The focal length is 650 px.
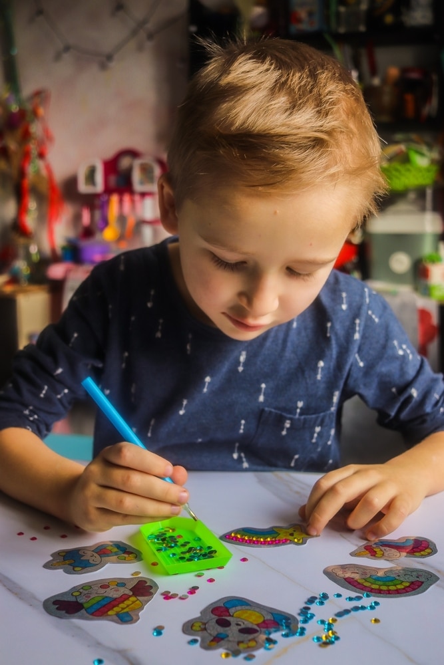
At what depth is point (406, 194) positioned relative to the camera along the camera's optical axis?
2359 millimetres

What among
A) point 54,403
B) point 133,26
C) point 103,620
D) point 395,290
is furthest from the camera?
point 133,26

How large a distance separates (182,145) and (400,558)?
45 centimetres

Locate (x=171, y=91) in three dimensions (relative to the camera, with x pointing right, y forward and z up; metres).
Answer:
(-0.20, 2.62, 0.98)

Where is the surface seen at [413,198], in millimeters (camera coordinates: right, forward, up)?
(702, 2367, 491)

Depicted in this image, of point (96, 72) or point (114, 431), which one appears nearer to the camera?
point (114, 431)

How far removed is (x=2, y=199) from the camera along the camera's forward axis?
2902 millimetres

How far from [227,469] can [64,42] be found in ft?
8.07

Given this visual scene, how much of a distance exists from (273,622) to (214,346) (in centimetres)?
44

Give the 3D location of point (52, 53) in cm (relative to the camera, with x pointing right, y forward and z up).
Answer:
(-72, 275, 119)

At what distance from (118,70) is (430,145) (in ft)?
4.26

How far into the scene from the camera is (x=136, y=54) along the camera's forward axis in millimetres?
2639

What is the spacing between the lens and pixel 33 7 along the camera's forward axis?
2729 millimetres

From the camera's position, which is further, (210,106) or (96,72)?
(96,72)

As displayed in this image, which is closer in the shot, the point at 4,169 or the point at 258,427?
the point at 258,427

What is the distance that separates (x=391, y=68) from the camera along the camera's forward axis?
2.31m

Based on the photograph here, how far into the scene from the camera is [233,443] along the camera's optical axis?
33.5 inches

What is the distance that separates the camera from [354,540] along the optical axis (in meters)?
0.56

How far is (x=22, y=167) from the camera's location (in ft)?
8.77

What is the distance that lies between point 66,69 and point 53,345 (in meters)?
2.28

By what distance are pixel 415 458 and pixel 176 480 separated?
0.92 ft

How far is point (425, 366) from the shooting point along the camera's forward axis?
2.77ft

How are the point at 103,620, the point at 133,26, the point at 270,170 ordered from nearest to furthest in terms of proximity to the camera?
the point at 103,620, the point at 270,170, the point at 133,26
